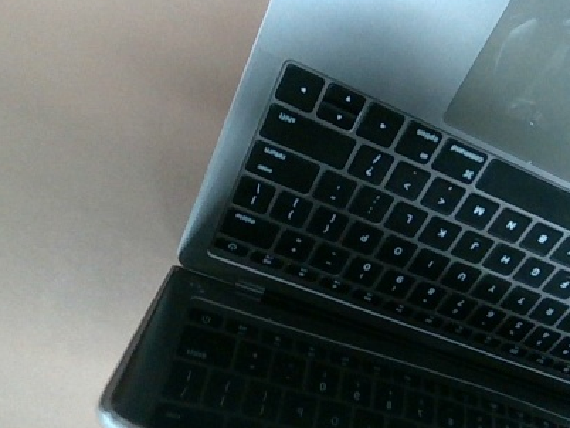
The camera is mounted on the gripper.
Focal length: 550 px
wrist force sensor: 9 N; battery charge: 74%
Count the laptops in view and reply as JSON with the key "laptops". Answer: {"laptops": 1}
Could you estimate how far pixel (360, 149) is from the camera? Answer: It's roughly 9.6 in from the lens.
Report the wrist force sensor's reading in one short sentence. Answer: The wrist force sensor reads 9 N.
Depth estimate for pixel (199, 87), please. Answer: About 9.4 in.
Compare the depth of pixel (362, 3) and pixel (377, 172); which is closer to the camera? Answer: Pixel (362, 3).
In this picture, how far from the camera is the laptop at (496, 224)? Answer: 10.2 in or so.
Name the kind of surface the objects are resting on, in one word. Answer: Table
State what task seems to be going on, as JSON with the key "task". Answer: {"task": "viewing or approaching an open laptop"}
